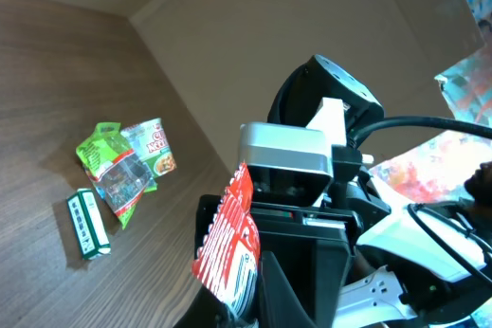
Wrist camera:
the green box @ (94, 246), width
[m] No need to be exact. Best guess: 0.04 m.
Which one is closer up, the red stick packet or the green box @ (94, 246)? The nearer one is the red stick packet.
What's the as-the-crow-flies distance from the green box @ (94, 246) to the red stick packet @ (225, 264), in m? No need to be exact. It's about 0.42 m.
